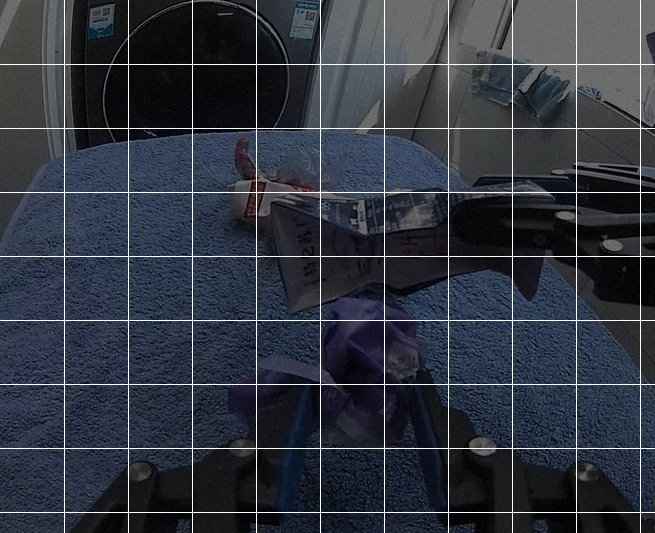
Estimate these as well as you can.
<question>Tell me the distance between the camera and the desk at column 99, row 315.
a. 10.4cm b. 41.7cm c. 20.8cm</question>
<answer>c</answer>
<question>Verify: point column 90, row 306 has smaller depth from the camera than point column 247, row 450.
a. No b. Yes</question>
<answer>a</answer>
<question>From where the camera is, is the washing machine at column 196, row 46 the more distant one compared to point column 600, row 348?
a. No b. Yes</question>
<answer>b</answer>
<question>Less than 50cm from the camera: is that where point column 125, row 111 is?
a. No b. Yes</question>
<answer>a</answer>
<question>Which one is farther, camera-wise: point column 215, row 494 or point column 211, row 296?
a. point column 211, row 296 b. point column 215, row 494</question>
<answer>a</answer>
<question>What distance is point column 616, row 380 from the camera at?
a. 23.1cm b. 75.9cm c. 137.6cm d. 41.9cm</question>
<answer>a</answer>
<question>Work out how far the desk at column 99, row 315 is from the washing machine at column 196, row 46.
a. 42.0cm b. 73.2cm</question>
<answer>b</answer>
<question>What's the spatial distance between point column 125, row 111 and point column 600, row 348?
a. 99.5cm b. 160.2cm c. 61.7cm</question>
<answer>a</answer>
